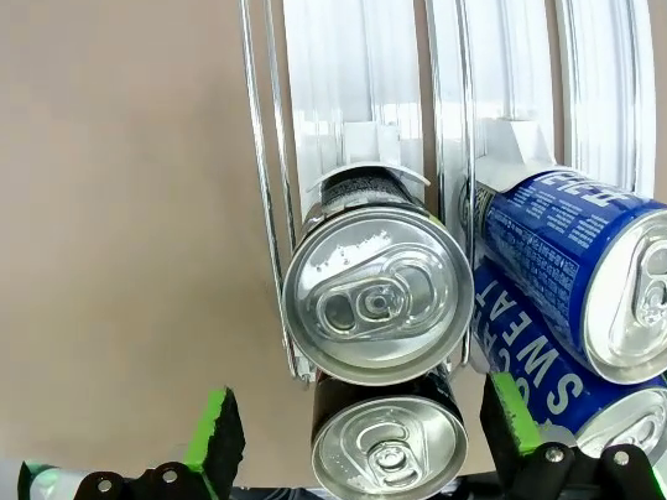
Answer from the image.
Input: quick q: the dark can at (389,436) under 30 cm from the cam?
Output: Yes.
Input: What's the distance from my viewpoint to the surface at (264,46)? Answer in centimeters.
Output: 21.2 cm.
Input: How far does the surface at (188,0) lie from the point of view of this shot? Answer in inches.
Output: That's 8.0 in.
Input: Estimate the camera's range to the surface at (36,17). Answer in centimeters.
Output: Around 20.2 cm.
